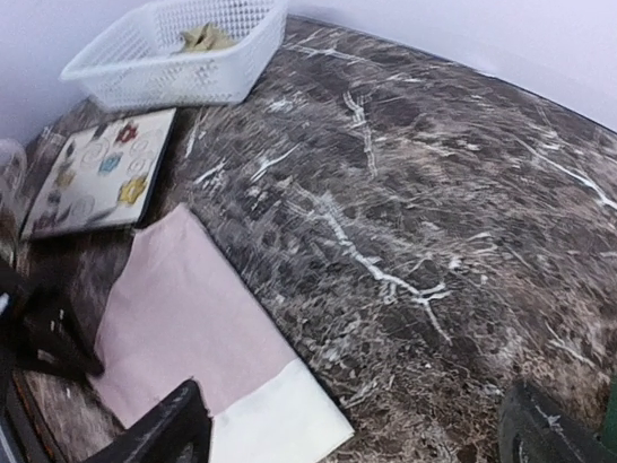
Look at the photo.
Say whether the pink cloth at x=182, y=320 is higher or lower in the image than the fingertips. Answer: Higher
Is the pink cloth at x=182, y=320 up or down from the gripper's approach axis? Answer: Down
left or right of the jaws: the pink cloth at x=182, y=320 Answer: Left
